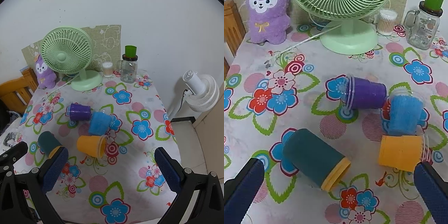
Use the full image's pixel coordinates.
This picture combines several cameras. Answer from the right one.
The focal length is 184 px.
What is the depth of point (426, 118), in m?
0.383
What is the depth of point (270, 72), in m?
0.454
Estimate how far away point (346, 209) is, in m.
0.285
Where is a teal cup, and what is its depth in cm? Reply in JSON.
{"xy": [315, 159], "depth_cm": 28.1}
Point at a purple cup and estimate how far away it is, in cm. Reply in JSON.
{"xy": [364, 95], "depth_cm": 34.9}
